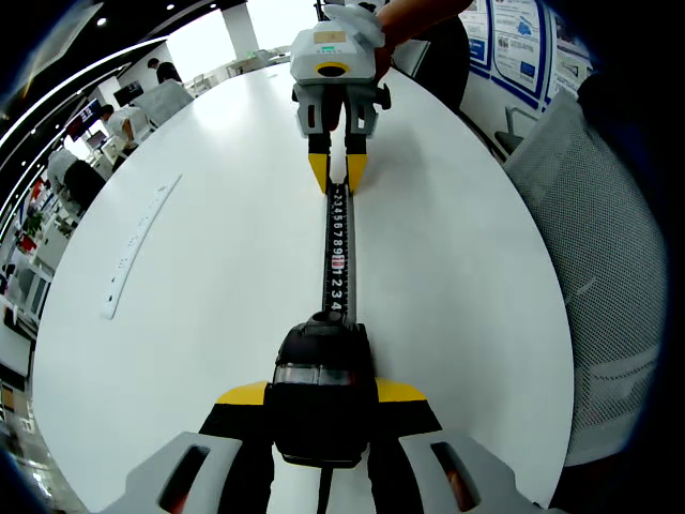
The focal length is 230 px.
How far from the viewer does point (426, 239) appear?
0.209 metres

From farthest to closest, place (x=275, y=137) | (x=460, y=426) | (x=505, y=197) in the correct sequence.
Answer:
(x=275, y=137) > (x=505, y=197) > (x=460, y=426)

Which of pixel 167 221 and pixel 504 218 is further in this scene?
pixel 167 221

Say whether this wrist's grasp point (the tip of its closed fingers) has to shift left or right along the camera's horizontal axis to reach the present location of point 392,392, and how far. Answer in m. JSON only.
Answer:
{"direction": "right", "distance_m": 0.025}

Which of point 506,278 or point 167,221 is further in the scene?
point 167,221

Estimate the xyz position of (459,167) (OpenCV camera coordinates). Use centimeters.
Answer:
(18.7, -14.7, 26.3)

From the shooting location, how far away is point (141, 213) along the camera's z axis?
1.035 feet

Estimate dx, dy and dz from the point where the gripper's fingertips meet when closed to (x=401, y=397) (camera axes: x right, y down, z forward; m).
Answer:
(0.029, -0.002, -0.029)

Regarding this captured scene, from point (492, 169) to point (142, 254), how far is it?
0.546 m

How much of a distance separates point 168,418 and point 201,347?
0.088m

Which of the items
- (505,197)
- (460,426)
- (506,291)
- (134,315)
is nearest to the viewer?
(460,426)

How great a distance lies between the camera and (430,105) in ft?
1.301

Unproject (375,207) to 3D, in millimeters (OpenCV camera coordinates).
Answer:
(50, -68, 237)

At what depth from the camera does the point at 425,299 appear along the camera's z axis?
18.0cm

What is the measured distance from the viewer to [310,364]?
0.084 metres

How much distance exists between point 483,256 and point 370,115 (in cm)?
18.4

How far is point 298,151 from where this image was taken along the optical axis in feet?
1.038

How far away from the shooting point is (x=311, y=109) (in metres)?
0.196

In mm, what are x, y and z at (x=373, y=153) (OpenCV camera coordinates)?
(63, -166, 291)

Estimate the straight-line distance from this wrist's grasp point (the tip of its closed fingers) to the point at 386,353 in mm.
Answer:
62

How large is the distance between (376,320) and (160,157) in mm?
678

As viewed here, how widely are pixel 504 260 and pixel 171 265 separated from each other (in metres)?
0.381

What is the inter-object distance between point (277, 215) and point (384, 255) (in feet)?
0.414

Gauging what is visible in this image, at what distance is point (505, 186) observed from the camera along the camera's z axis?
23.9 centimetres

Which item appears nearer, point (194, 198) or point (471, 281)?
point (471, 281)

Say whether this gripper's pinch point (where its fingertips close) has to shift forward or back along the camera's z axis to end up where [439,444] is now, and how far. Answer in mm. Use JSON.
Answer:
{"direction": "back", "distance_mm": 64}

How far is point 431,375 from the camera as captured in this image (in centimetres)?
14.9
